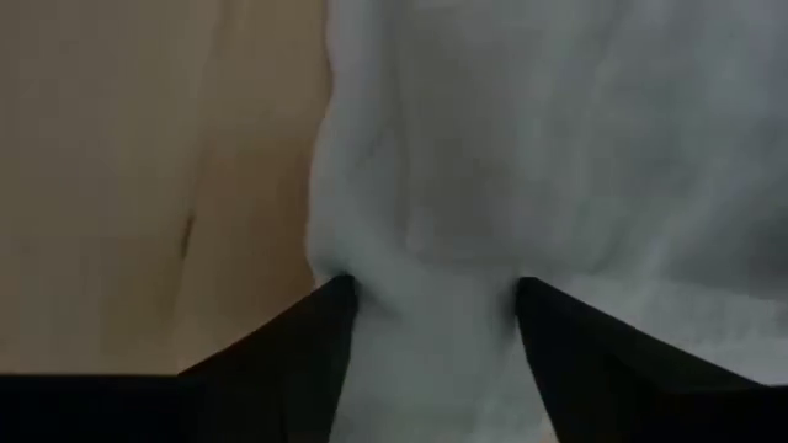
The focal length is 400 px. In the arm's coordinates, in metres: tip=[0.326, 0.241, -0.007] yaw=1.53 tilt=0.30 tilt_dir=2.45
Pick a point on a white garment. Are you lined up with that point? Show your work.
White garment: pixel (554, 133)
Going straight down, the gripper lands at: (433, 290)
Error right in the image ≈ 0.032 m
Error up in the image ≈ 0.043 m
Image right, in the arm's axes = (cos(yaw), sin(yaw)) = (cos(1.53), sin(1.53)) = (0.041, 0.999)
Image up, in the arm's axes = (-sin(yaw), cos(yaw)) = (-0.999, 0.041)
Move = error right * image right + error up * image up = 0.032 * (0.041, 0.999) + 0.043 * (-0.999, 0.041) = (-0.042, 0.034) m
Goal = tip + move = (0.326, 0.241) + (-0.042, 0.034) = (0.284, 0.275) m
Distance to move = sqrt((-0.042)^2 + 0.034^2) = 0.054 m
Lined up (within 0.02 m)? 0.054 >= 0.02, so no
